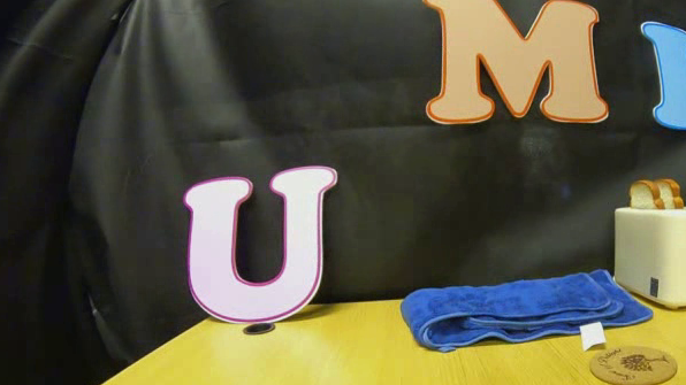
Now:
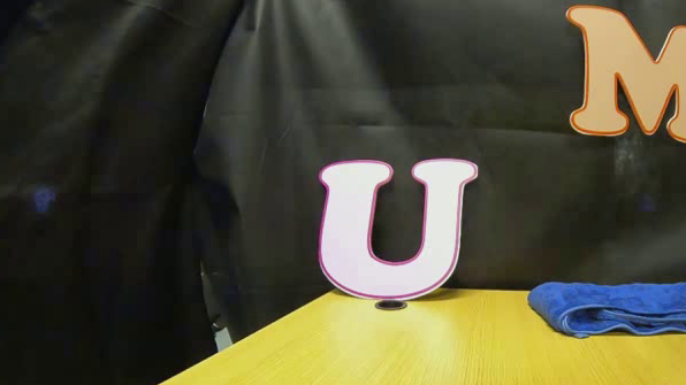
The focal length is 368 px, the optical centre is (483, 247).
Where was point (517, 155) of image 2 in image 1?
[378, 155]
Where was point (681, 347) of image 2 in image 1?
[563, 353]
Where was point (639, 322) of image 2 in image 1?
[513, 328]
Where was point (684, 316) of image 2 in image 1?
[567, 316]
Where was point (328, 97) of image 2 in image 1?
[188, 114]
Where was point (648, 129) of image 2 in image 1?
[518, 111]
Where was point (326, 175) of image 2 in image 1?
[189, 197]
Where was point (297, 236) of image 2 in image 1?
[166, 263]
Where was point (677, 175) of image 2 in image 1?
[557, 158]
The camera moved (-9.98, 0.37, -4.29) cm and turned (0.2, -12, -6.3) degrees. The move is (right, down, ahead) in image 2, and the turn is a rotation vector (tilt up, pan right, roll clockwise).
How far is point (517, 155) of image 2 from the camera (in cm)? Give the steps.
In image 1: (378, 155)
Lens distortion: too large to triangulate
Depth by eye ≈ 66.2 cm
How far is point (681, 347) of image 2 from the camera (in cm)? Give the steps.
In image 1: (563, 353)
Lens distortion: too large to triangulate
Depth by eye ≈ 40.2 cm
